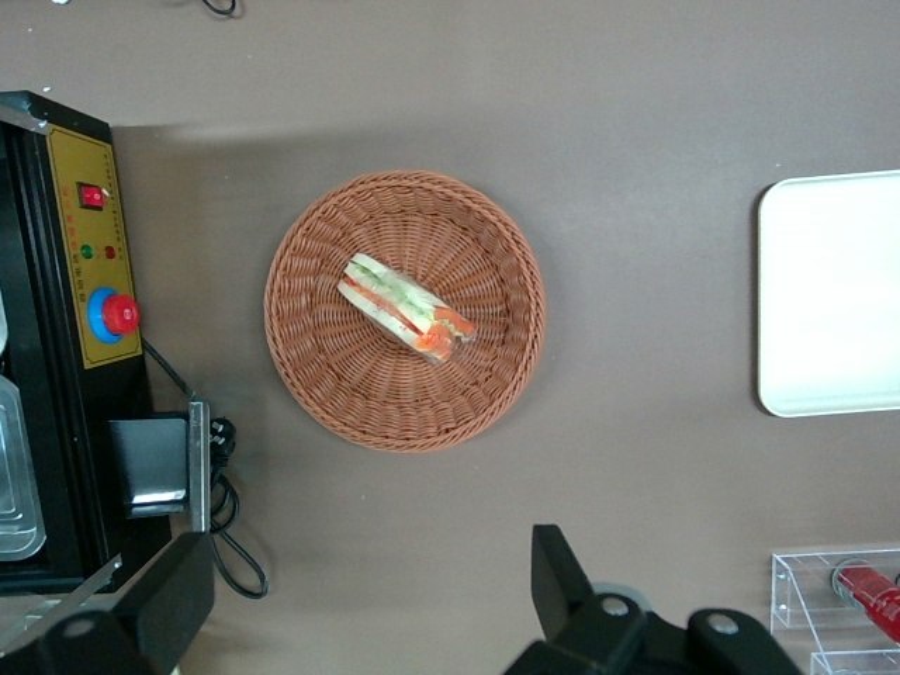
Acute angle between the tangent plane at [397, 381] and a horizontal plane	0 degrees
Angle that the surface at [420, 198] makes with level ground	60 degrees
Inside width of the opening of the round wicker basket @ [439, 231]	0.28 meters
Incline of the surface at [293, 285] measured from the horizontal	56 degrees
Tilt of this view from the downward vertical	8 degrees
